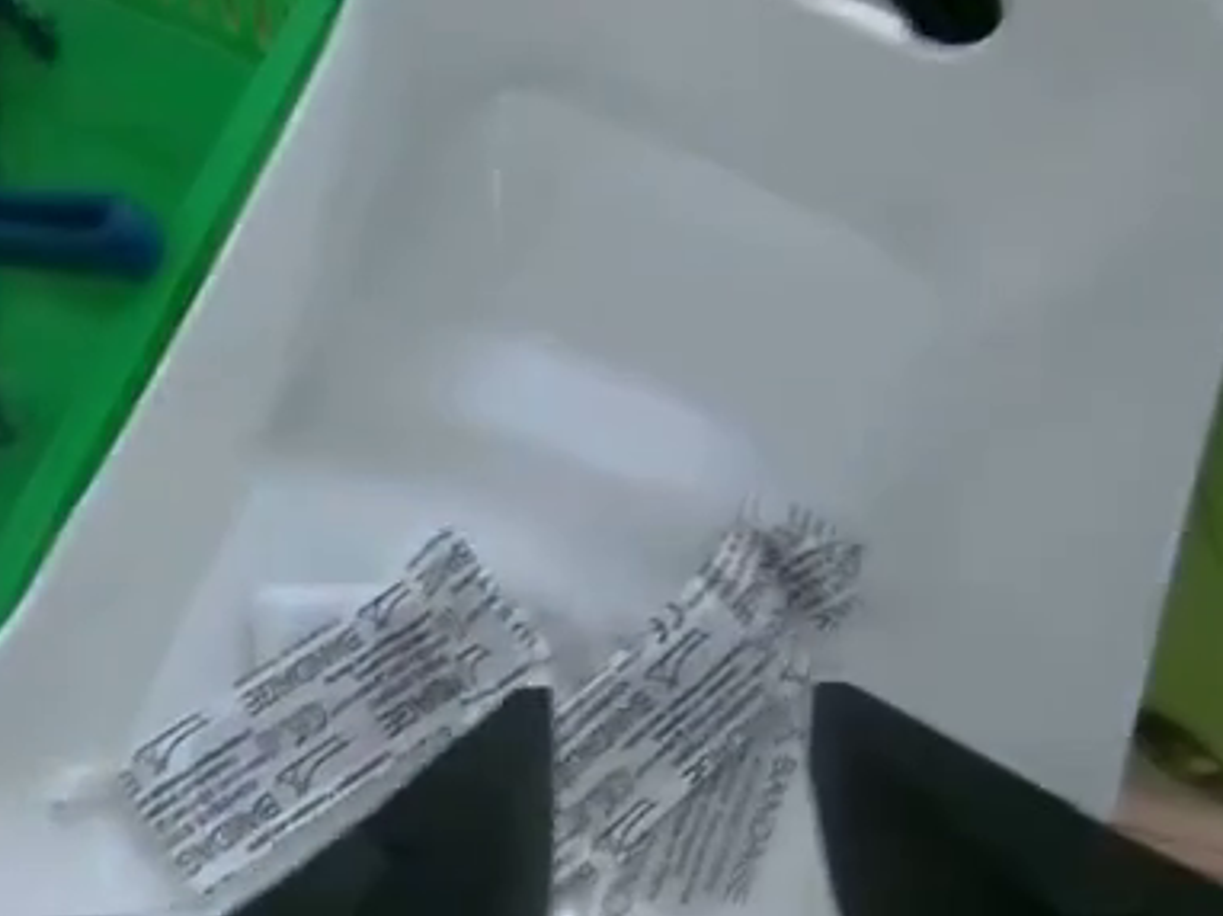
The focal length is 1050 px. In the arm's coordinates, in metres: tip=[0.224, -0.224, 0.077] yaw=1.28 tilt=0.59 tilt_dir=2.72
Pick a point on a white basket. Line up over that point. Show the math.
White basket: pixel (683, 251)
Spot straight below the gripper: (613, 747)
Gap right in the picture ≈ 0.014 m
Gap up in the picture ≈ 0.099 m
Picture right, in the arm's axes = (cos(yaw), sin(yaw)) = (cos(1.28), sin(1.28)) = (0.287, 0.958)
Picture up, in the arm's axes = (-sin(yaw), cos(yaw)) = (-0.958, 0.287)
Move = gap right · picture right + gap up · picture up = 0.014 · (0.287, 0.958) + 0.099 · (-0.958, 0.287) = (-0.091, 0.042) m
Target = tip + move = (0.224, -0.224) + (-0.091, 0.042) = (0.133, -0.182) m
Length of the move = √((-0.091)² + 0.042²) = 0.100 m
Lined up before moving (within 0.02 m)? 0.100 ≥ 0.02, so no
